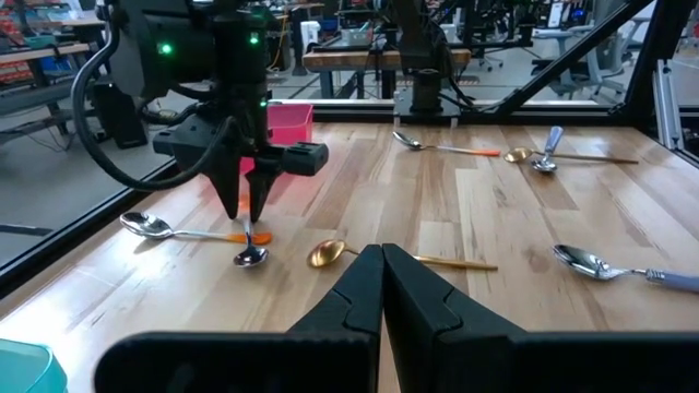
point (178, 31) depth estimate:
26.6 cm
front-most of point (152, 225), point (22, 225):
Point (152, 225)
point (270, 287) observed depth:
31.3 cm
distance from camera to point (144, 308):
29.7 cm
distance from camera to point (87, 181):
264.6 cm
